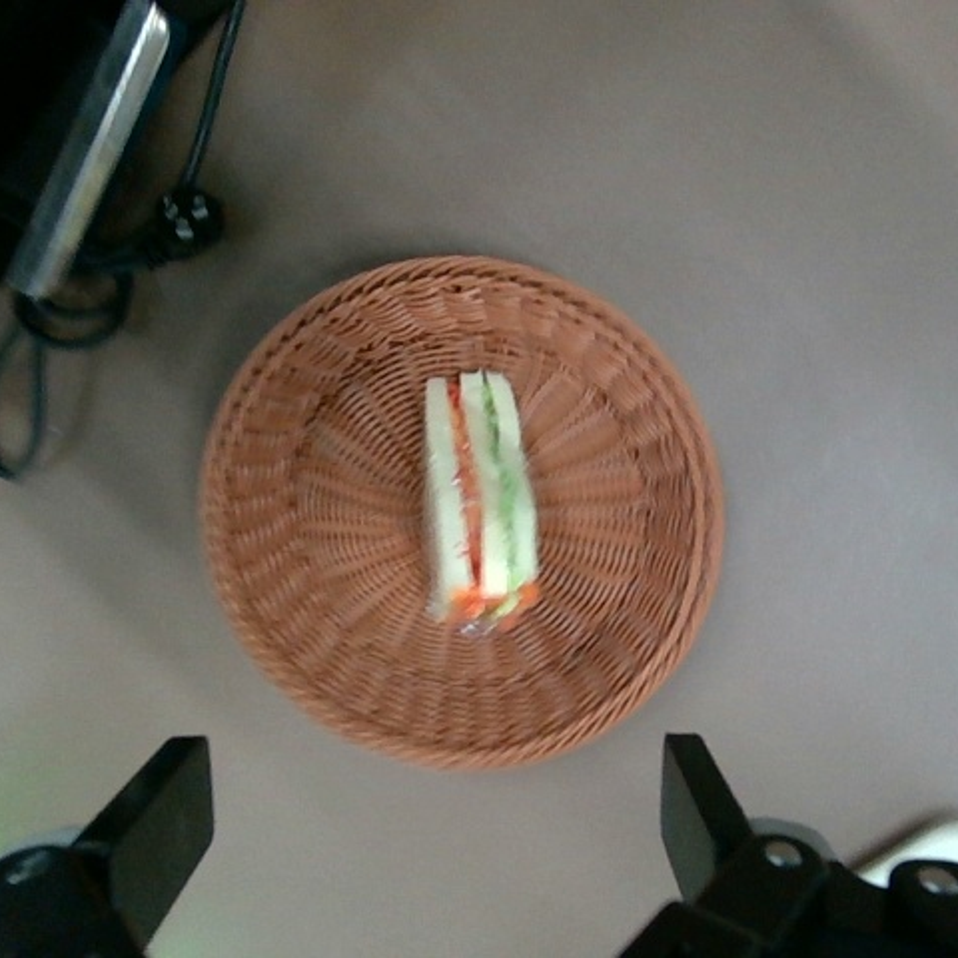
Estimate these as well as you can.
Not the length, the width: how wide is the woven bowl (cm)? 29
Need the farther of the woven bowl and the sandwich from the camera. woven bowl
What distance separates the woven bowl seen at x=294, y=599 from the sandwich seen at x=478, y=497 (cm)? 16
